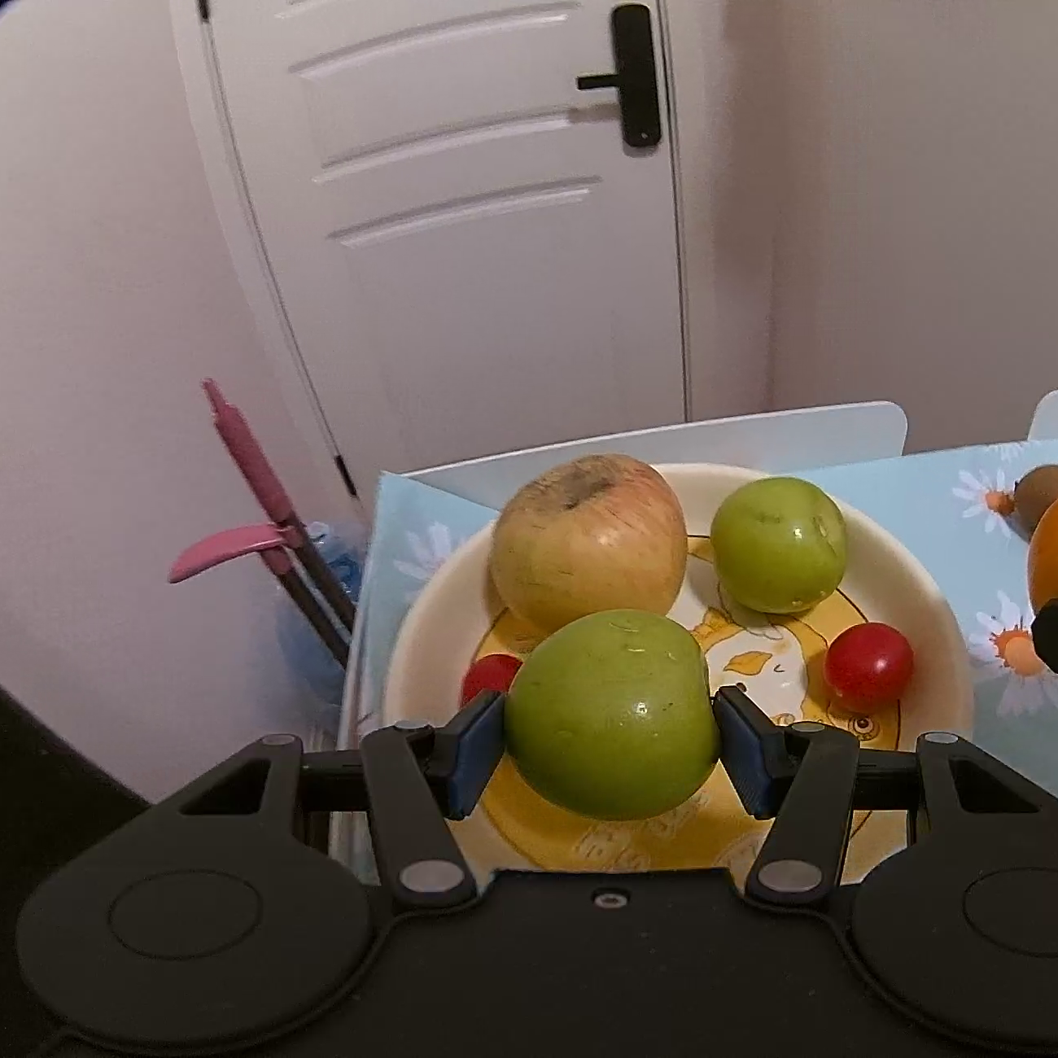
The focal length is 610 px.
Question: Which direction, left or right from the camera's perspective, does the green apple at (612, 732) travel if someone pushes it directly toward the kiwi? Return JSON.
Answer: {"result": "right"}

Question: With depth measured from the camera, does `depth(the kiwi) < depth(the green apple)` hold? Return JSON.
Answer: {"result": "no"}

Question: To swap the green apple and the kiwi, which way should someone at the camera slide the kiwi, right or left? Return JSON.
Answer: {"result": "left"}

